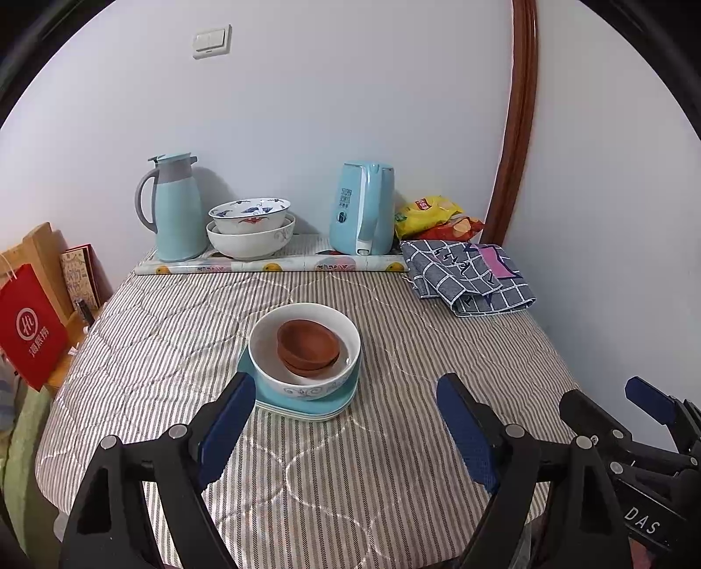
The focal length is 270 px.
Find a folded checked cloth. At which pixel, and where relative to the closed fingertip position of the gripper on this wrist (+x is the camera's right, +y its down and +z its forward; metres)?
[469,276], offset (0.250, -0.091, 0.374)

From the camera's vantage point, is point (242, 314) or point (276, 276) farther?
point (276, 276)

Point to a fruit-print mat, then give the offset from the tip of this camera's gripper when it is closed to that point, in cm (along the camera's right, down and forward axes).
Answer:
(272,265), offset (-14.3, -10.9, 37.4)

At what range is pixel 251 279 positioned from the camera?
1.618 ft

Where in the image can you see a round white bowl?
(307, 381)

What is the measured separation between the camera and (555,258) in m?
0.514

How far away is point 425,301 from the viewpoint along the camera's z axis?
48.8cm

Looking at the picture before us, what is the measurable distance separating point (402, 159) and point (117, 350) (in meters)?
0.735

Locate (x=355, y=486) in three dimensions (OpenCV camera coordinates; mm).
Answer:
(9, 187, 231)

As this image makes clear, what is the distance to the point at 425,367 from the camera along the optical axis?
1.197 feet

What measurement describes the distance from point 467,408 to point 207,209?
70.4cm

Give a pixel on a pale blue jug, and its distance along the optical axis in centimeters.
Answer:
(175, 206), 45.4 centimeters

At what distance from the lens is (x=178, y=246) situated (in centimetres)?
49.9

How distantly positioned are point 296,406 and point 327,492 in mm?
98

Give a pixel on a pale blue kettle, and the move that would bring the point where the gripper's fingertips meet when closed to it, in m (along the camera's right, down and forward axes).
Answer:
(364,208), offset (0.032, -0.205, 0.328)

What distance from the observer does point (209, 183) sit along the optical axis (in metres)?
0.557

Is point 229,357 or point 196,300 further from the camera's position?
point 196,300

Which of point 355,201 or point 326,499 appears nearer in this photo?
point 326,499

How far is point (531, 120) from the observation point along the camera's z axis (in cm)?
47.5

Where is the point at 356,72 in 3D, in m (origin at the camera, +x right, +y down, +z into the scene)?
(0.024, -0.535, 0.451)

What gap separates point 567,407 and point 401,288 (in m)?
0.419

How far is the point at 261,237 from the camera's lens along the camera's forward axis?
473 mm
